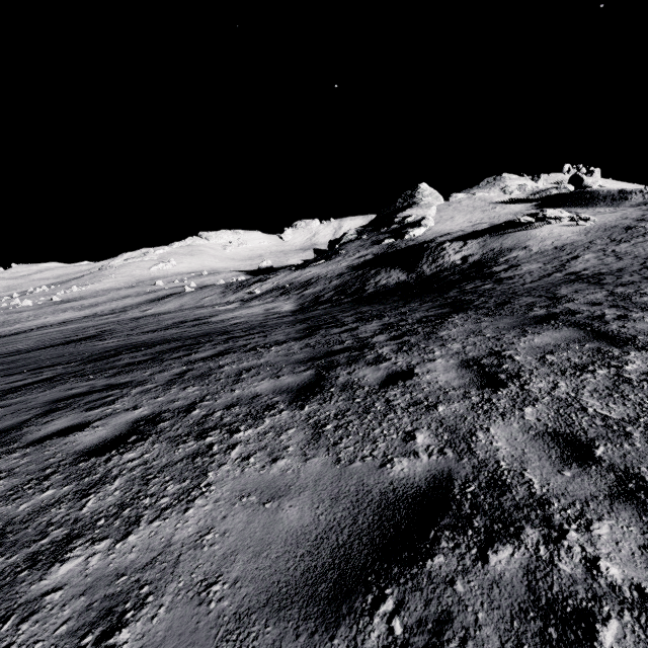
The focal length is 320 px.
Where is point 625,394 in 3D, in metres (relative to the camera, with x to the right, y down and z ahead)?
(2.70, 0.63, 2.91)

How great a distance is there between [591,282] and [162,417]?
1144 cm

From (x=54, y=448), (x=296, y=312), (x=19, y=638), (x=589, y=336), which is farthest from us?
(x=296, y=312)

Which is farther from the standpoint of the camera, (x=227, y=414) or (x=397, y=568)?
(x=227, y=414)

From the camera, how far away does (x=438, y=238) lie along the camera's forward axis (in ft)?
119

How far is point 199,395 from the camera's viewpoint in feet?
15.0

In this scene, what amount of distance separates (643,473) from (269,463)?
8.16 ft

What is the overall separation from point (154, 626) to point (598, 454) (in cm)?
277

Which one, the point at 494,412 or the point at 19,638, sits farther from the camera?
the point at 494,412

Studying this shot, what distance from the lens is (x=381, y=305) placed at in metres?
14.0

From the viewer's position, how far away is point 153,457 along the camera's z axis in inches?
118

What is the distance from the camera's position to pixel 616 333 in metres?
4.56

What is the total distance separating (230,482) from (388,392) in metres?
1.96

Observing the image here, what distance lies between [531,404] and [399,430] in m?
1.25

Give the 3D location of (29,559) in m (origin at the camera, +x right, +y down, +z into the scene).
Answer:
(-1.79, 1.43, 1.97)

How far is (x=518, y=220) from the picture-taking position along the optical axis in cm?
2720

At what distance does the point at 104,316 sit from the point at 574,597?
5466 cm

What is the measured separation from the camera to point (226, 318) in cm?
2242

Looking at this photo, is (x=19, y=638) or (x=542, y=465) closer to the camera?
(x=19, y=638)

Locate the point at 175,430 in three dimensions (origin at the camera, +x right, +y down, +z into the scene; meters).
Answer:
(-1.61, 1.16, 3.51)

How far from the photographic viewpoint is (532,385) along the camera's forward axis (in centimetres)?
335

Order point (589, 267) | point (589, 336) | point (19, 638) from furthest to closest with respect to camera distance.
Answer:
point (589, 267)
point (589, 336)
point (19, 638)

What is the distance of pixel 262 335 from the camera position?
31.5 feet
